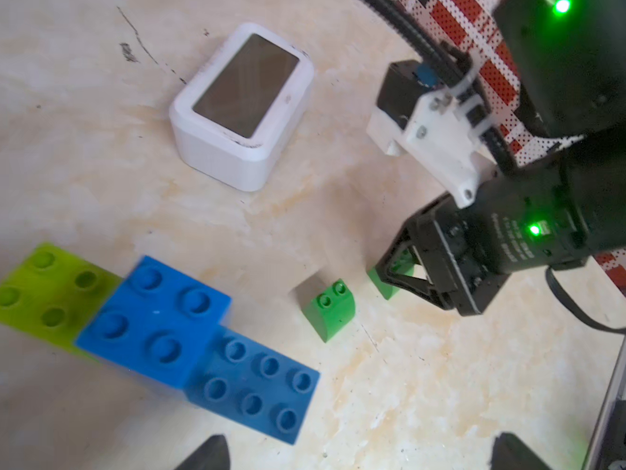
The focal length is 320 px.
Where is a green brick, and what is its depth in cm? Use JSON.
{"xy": [52, 294], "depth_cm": 12.2}
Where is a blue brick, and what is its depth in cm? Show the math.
Location: (153, 329)
Endpoints: (109, 299), (206, 348)
Apparent size = sqrt((206 - 109)**2 + (348 - 299)**2) = 109 px
Real size ~ 3.2 cm
Depth = focal length * real size / apparent size = 320 * 3.2 / 109 = 9.4 cm
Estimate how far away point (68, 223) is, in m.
0.217
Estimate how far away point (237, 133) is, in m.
0.238
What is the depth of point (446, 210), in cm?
18.6
